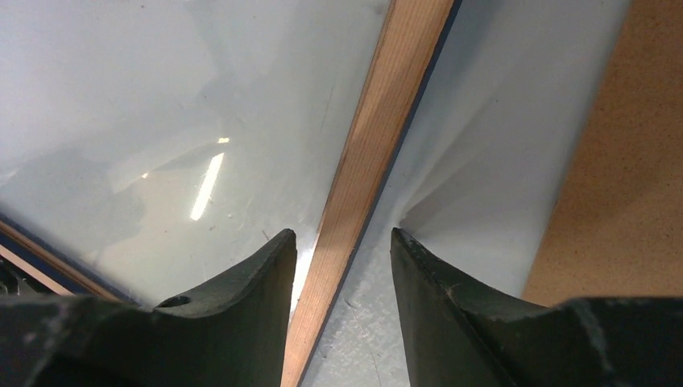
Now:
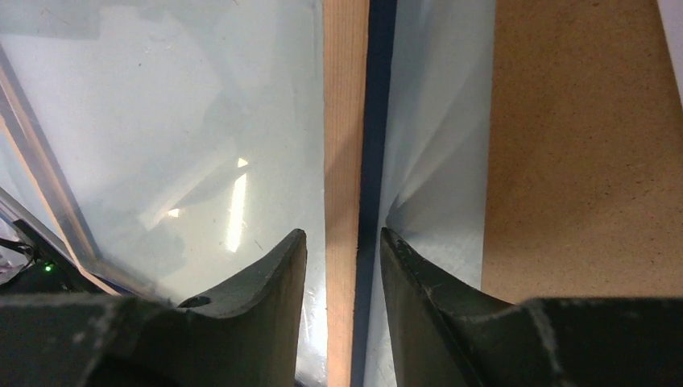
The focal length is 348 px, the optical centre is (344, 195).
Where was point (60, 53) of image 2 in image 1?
out of view
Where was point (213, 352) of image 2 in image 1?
on the gripper
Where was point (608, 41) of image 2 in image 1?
out of view
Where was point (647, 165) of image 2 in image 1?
out of view
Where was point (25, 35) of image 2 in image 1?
out of view
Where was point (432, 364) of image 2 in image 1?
on the gripper
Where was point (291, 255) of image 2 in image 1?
on the gripper
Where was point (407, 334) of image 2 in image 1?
on the gripper
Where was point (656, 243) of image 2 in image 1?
out of view
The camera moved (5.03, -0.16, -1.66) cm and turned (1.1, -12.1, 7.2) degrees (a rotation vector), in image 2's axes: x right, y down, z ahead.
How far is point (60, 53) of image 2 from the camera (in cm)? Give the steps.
Match in image 1: out of view, so can't triangulate
Depth ≈ 21.8 cm
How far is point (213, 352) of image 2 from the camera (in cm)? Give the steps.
Match in image 1: it moves with the camera, so can't triangulate
Depth ≈ 5.2 cm
